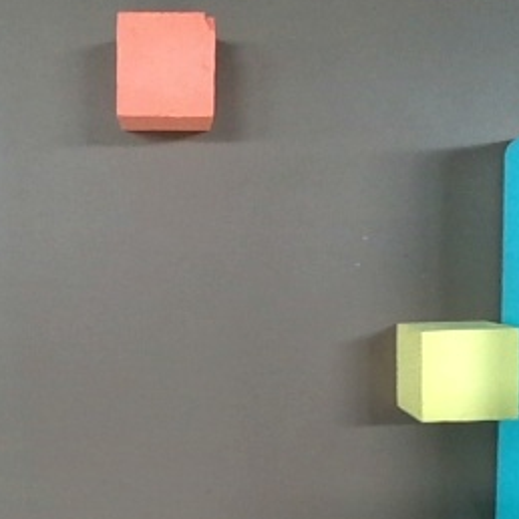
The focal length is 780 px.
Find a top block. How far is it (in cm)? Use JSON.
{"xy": [163, 49], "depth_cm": 46.6}
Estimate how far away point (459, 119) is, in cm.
53.2
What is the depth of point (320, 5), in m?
0.52
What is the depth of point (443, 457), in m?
0.56
